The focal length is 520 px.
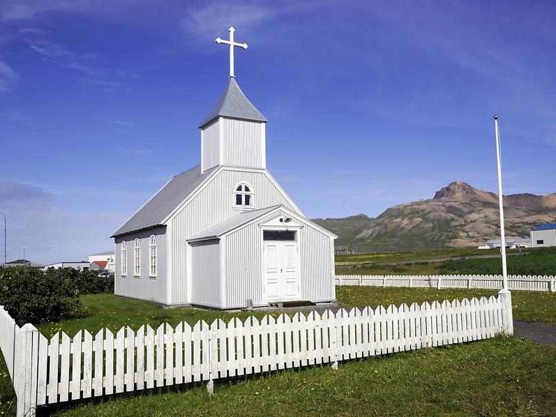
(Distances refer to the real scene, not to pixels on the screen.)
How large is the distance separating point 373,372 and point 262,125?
17343mm

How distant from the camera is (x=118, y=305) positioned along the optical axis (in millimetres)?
23288

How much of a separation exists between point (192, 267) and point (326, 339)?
13.8 m

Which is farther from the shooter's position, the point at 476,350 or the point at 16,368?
the point at 476,350

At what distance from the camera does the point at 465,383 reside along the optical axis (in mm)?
8597

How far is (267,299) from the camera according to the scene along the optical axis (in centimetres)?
2095

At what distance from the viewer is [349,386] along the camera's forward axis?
8.55 meters

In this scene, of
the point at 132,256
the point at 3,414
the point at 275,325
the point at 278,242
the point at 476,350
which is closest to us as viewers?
the point at 3,414

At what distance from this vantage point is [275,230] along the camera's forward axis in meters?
21.4

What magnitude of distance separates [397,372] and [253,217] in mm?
12556

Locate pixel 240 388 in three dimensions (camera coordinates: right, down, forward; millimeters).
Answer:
(-628, 2998, 8703)

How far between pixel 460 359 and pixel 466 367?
0.67 metres

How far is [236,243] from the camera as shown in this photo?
20.5 m

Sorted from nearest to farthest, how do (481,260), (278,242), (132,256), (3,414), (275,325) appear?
(3,414), (275,325), (278,242), (132,256), (481,260)

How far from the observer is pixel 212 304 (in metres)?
20.8

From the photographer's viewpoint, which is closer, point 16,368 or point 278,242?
point 16,368

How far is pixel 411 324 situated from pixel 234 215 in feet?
45.9

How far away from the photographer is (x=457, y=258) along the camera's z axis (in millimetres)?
62503

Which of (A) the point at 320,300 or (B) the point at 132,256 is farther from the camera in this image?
(B) the point at 132,256

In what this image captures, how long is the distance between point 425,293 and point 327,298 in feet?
22.4

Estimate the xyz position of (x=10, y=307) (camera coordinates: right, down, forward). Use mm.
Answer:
(-8608, 3174, 16929)

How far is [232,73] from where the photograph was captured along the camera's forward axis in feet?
85.1

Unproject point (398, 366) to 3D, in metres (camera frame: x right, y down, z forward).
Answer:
(2.29, 3.00, 9.82)
